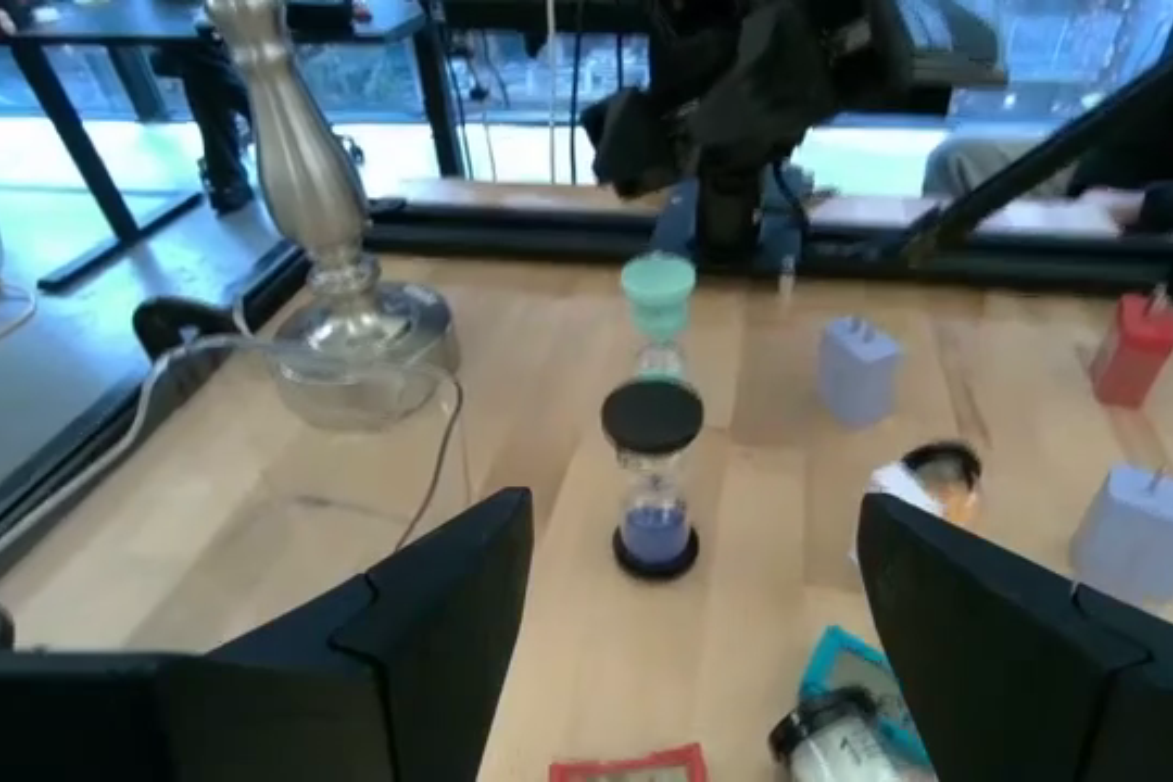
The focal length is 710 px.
**how far is it the red plug block near [1139, 344] to the blue sand timer near [652, 409]
[centimeters] No need to be exact. Digits only.**
32

**How long is the red plug block near [1139, 344] from one end to the other? [centimeters] No need to be exact. Digits only.**
7

